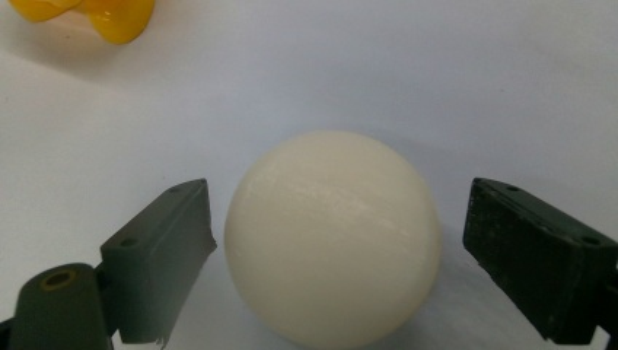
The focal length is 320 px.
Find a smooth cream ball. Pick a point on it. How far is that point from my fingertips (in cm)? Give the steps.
Where the fingertips would meet: at (333, 199), depth ~ 11.2 cm
Smooth cream ball: at (333, 226), depth ~ 9.2 cm
Forward = object depth - fingertip depth = 9.2 - 11.2 = -2.0 cm
Right of the fingertips ~ -0.2 cm
Down from the fingertips ~ 0.6 cm
Straight-line distance = sqrt(forward**2 + right**2 + down**2) = sqrt((-2.0)**2 + (-0.2)**2 + 0.6**2) = 2.1 cm
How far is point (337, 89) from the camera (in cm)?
14.7
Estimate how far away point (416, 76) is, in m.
0.144
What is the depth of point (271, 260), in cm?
9.1
